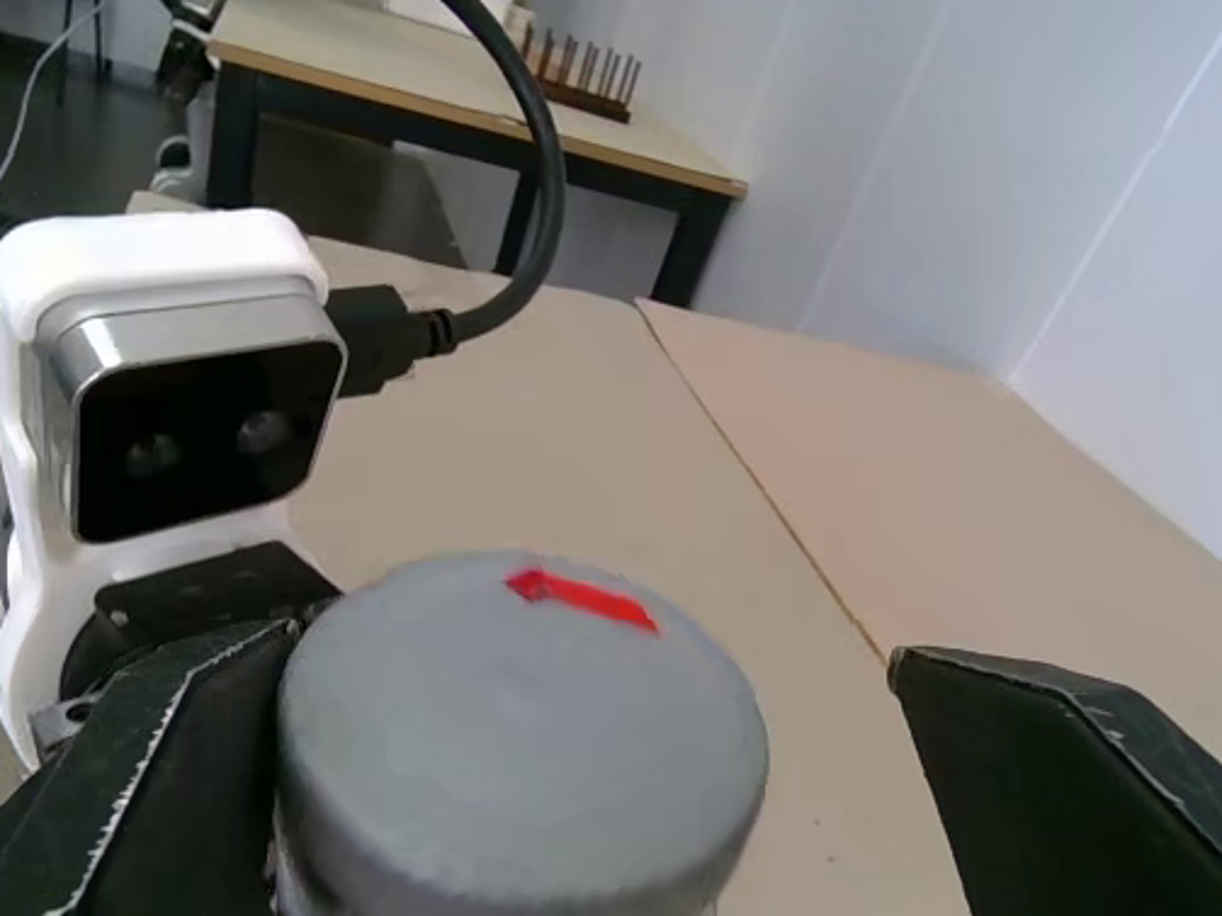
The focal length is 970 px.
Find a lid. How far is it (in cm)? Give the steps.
Position in the image: (521, 703)
Edges: (285, 754), (766, 754)
Apparent size = 766 - 285 = 481 px
Real size ≈ 4.6 cm
Depth = focal length * real size / apparent size = 970 * 4.6 / 481 = 9.3 cm
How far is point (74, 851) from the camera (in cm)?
6.0
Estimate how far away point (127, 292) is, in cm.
12.5
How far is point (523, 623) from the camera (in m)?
0.098
